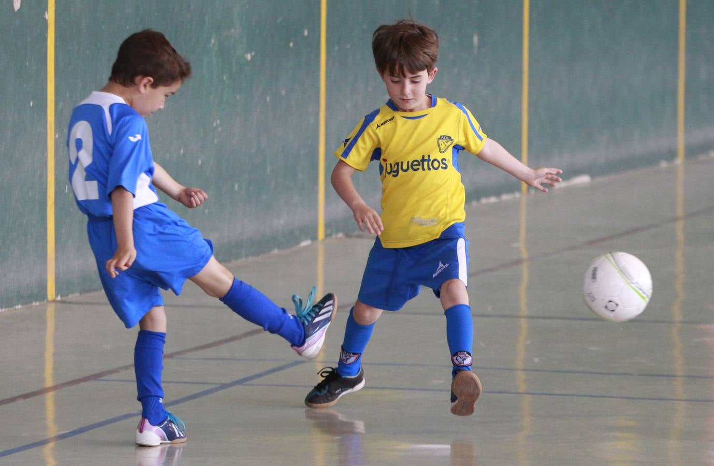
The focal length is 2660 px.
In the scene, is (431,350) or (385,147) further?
(431,350)

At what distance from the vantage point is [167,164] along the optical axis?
15.9 m

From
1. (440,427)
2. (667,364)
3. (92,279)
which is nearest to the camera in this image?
(440,427)

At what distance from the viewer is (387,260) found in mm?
9594

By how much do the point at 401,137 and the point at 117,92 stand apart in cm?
144

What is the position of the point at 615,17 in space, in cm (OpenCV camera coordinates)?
(265, -221, 2725)

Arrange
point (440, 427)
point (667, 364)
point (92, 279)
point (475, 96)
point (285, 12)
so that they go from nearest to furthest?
point (440, 427)
point (667, 364)
point (92, 279)
point (285, 12)
point (475, 96)

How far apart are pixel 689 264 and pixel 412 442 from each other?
8.07 meters

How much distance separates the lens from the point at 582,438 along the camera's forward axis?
28.2 feet

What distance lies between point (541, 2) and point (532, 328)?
12.5 m

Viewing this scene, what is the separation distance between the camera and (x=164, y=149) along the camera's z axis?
15.9 meters

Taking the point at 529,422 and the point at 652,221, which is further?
the point at 652,221

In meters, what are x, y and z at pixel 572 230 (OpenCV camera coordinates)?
(1.60, -0.02, 19.70)

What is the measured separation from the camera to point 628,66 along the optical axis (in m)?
28.0

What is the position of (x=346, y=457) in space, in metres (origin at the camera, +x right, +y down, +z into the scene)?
(-0.03, 0.69, 8.16)

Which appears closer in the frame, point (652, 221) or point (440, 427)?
point (440, 427)

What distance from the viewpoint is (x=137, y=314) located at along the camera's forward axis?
841 cm

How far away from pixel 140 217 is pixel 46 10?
5.85 metres

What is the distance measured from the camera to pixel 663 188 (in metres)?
24.9

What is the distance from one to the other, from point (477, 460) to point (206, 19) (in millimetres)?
8718

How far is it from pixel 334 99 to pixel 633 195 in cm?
549

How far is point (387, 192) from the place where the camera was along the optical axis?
9.65 meters

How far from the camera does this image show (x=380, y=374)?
35.0ft
